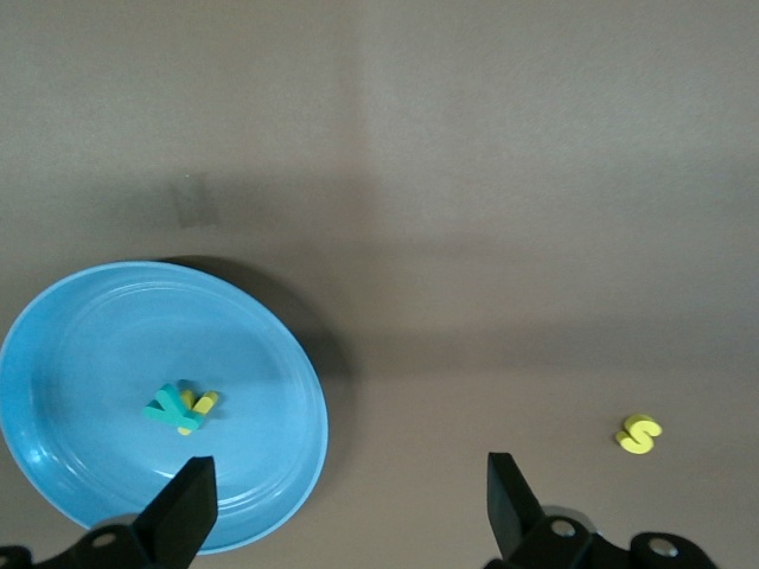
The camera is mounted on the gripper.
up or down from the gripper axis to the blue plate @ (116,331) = up
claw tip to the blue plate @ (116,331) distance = 7.6 inches
